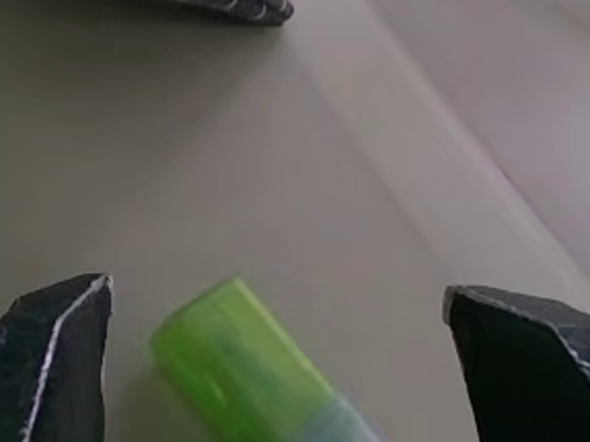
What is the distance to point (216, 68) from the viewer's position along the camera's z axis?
241 millimetres

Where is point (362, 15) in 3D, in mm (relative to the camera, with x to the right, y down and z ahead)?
(25, -77, 305)

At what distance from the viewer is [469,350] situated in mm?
99

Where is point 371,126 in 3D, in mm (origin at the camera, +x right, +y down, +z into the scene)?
(24, -30, 265)

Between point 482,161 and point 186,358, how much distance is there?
0.16 m

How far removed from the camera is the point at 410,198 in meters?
0.25

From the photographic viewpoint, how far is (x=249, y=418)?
6.24 inches

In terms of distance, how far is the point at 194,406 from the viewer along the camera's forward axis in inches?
6.45

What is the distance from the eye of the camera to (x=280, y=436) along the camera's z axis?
0.518 feet

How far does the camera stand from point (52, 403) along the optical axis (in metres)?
0.07

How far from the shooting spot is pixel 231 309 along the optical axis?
0.549ft

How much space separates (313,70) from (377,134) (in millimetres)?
30

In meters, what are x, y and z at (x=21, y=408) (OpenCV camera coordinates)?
(-0.023, 0.016, 0.065)

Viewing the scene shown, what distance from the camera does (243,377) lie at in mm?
160
